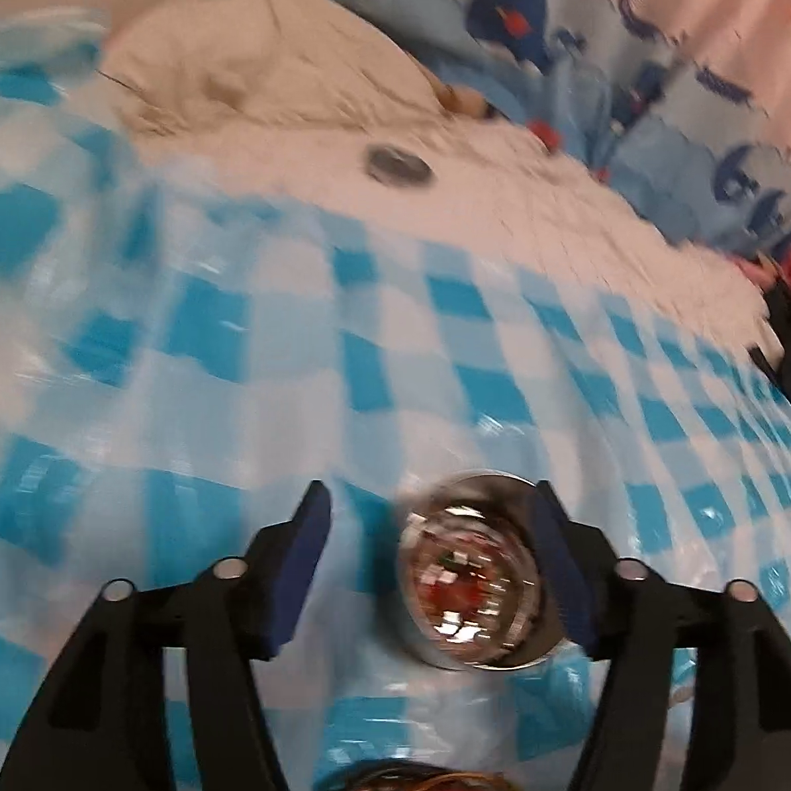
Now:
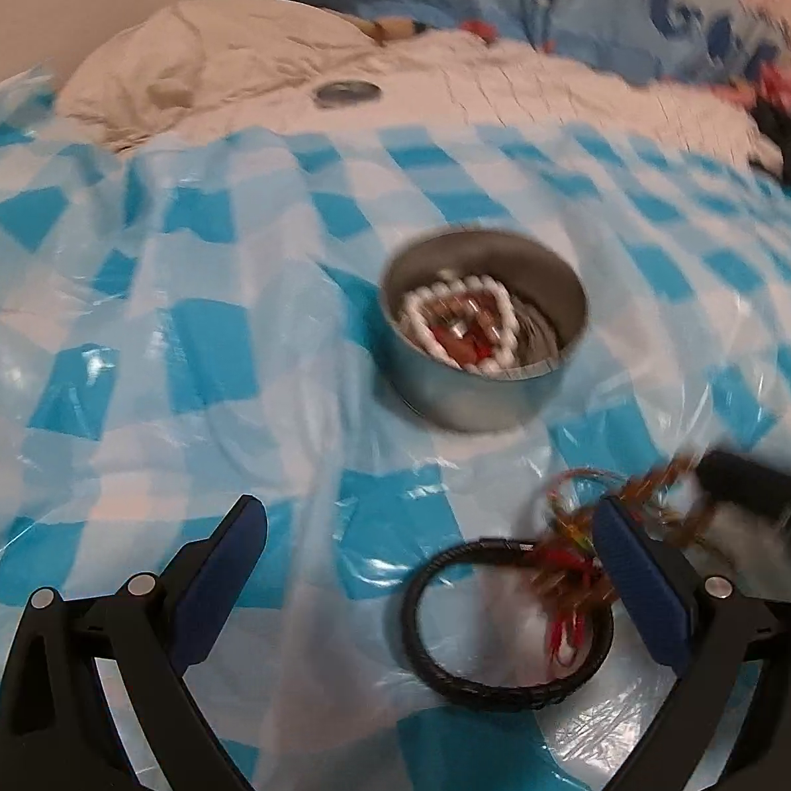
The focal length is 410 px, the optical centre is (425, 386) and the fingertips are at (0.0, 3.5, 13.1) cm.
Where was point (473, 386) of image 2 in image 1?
[449, 654]
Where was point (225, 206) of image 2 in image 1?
[241, 319]
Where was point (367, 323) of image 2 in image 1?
[370, 554]
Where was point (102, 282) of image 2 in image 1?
[80, 352]
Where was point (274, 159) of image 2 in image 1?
[310, 272]
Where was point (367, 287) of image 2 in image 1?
[378, 505]
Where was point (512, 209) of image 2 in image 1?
[533, 406]
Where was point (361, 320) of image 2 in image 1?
[365, 547]
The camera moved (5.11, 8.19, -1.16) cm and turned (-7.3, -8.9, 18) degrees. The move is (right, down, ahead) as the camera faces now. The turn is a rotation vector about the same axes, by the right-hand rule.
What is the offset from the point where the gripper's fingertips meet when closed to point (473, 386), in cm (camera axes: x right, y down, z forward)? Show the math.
Match in image 1: (449, 654)
Lens distortion: too large to triangulate
Depth ≈ 15.3 cm
Right of the camera = (x - centre x) * depth / focal length = (473 - 425) * 15.3 / 410 = 1.8 cm
Down from the camera = (y - centre y) * depth / focal length = (386 - 386) * 15.3 / 410 = 0.0 cm
From the fingertips = (right, down, depth) - fingertips = (1.8, 0.0, 15.3) - (0.0, 3.5, 13.1) = (1.8, -3.5, 2.2) cm
Between the fingers? no
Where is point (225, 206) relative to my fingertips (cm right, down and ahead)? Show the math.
Match in image 1: (241, 319)
Lens distortion: too large to triangulate
Depth ≈ 21.8 cm
Right of the camera ≈ -12.7 cm
Down from the camera ≈ -11.4 cm
From the fingertips = (right, down, depth) - fingertips = (-12.7, -11.4, 21.8) - (0.0, 3.5, 13.1) = (-12.7, -14.9, 8.7) cm
Between the fingers? no
